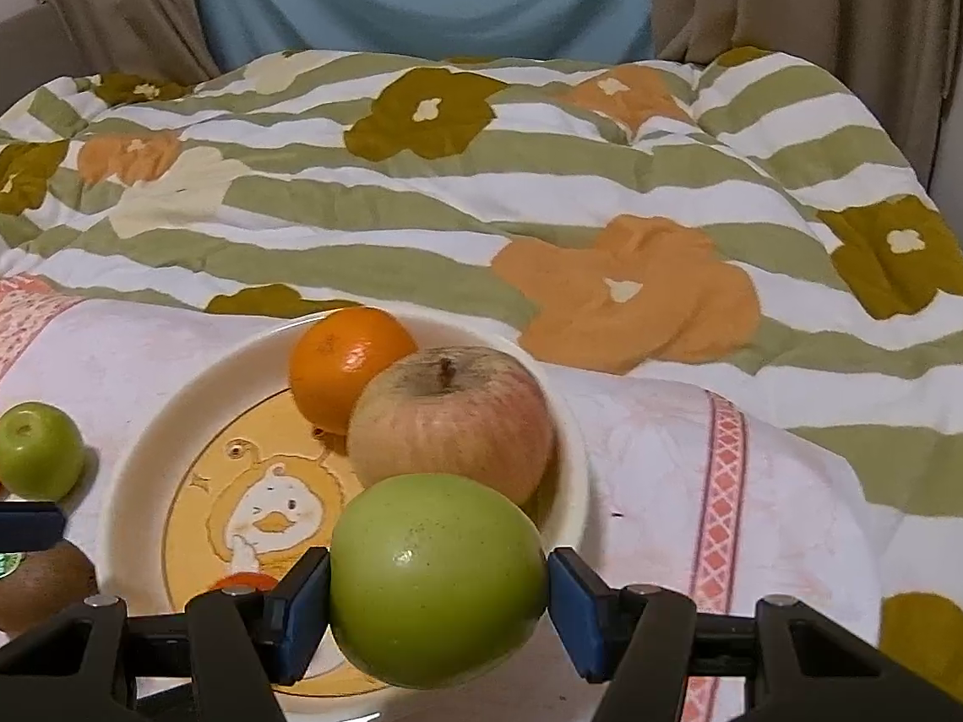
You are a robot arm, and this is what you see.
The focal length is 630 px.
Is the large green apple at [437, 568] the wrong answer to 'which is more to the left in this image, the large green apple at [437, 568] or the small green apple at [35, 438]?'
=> yes
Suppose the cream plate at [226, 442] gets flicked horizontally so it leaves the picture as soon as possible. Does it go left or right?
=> left
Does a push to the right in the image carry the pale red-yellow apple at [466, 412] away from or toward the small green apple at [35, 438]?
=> away from
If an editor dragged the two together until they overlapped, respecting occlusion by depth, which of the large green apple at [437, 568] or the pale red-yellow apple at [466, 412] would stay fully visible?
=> the large green apple
